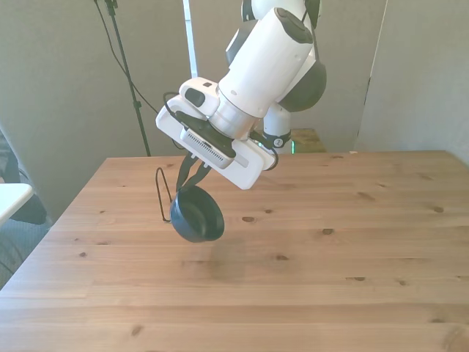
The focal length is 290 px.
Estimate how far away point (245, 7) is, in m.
0.77
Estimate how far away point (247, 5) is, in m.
0.76
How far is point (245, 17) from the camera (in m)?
0.78
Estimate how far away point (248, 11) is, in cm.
76.1
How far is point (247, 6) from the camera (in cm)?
75.5
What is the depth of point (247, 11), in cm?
76.2
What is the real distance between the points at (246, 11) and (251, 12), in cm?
1.7
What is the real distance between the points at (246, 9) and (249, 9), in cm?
1.1
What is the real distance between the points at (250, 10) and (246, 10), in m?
0.01
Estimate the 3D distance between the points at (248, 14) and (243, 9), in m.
0.02
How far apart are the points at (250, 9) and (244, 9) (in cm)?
2.7
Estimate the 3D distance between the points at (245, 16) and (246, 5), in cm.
2.7
